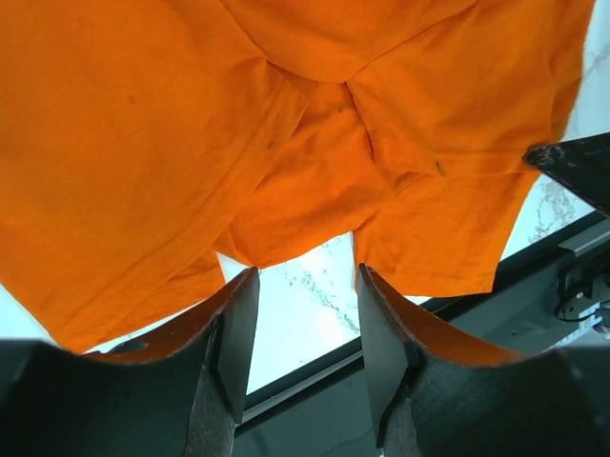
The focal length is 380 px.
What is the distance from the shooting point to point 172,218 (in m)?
0.211

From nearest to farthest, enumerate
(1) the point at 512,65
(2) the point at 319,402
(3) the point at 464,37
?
(3) the point at 464,37 → (1) the point at 512,65 → (2) the point at 319,402

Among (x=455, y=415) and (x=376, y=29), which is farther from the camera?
(x=376, y=29)

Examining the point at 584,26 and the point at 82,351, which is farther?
the point at 584,26

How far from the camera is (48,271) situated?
8.22 inches

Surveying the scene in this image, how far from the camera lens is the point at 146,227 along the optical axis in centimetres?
20.9

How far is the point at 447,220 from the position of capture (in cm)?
32.0

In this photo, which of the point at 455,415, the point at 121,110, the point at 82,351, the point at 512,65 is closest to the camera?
the point at 455,415

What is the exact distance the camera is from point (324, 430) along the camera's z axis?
0.337 m

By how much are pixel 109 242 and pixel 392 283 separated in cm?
21.4

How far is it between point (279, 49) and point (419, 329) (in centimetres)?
18.7

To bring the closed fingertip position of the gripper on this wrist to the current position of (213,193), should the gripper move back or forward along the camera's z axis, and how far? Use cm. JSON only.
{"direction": "forward", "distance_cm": 6.6}

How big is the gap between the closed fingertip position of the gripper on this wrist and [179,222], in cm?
10.0

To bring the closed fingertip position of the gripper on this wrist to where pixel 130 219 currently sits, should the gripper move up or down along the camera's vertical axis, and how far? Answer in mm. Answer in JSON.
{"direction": "up", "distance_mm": 24}

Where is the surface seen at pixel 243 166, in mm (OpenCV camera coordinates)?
(-39, -38, 220)

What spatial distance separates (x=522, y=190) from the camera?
0.333 m

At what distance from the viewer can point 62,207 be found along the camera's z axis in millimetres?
191

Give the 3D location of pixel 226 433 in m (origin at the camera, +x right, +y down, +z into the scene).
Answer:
(-0.021, 0.051, 0.093)

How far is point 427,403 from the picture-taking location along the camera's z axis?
0.062 metres

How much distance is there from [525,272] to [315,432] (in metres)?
0.267

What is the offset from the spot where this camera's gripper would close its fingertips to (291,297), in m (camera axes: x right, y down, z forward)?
(-0.013, 0.033, 0.137)

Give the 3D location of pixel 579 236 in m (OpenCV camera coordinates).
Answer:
(0.300, 0.007, 0.411)

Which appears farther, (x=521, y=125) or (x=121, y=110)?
(x=521, y=125)

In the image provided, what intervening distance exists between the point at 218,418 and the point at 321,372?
25.4 cm

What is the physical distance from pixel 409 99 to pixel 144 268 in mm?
209

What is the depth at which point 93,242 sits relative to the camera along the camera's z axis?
208 millimetres

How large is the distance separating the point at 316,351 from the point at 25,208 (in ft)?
0.737
